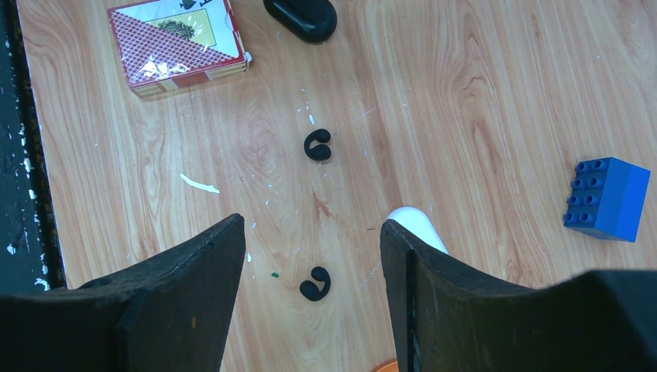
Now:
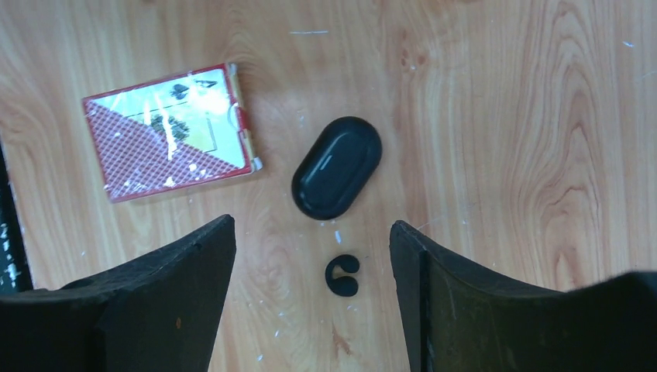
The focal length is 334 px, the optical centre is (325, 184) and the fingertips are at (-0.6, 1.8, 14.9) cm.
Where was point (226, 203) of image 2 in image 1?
[222, 98]
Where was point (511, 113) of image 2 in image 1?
[426, 28]
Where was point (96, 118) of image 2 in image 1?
[119, 23]
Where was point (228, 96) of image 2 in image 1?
[225, 7]
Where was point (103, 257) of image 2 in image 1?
[114, 146]
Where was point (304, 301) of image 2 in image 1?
[288, 173]
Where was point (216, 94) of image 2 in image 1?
[216, 5]
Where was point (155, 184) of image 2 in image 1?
[167, 71]
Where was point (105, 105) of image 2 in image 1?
[127, 13]
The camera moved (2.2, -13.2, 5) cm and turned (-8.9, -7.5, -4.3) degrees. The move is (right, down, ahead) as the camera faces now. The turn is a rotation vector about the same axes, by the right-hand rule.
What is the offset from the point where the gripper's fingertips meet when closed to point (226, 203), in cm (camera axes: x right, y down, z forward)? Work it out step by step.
In image 1: (222, 98)
Lens distortion: small
With the camera's turn undone = (222, 98) rotated by (8.9, 7.5, 4.3) degrees = (273, 37)
Shift in y = 37 - 203 = -166 px
Pixels from centre = 37 - 184 = -147 px
Depth = (focal length * move down - pixels from centre * move ahead) / shift = (334 * (-13.2) - (-147) * 5) / (-166) = (-4408.8 - (-735)) / (-166) = -3673.8 / (-166) = 22.1 cm
Right of the camera = (x - centre x) * depth / focal length = (226 - 325) * 22.1 / 334 = -6.6 cm
Down from the camera = (y - centre y) * depth / focal length = (203 - 184) * 22.1 / 334 = 1.3 cm
Offset = (right, down, depth) - fingertips = (-6.6, 1.3, 22.1) - (-0.6, 1.8, 14.9) = (-6.0, -0.5, 7.2) cm
If I closed now, would that point be between the fingertips? no
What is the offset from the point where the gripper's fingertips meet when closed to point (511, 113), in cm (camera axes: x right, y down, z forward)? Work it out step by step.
In image 1: (426, 28)
Lens distortion: small
With the camera's turn undone = (426, 28) rotated by (8.9, 7.5, 4.3) degrees = (504, -41)
Shift in y = -41 - 113 = -154 px
Pixels from centre = -41 - 184 = -225 px
Depth = (focal length * move down - pixels from centre * move ahead) / shift = (334 * (-13.2) - (-225) * 5) / (-154) = (-4408.8 - (-1125)) / (-154) = -3283.8 / (-154) = 21.3 cm
Right of the camera: about 12.0 cm
Down from the camera: about -4.6 cm
Offset = (right, down, depth) - fingertips = (12.0, -4.6, 21.3) - (-0.6, 1.8, 14.9) = (12.6, -6.4, 6.4) cm
If I closed now, would that point be between the fingertips? no
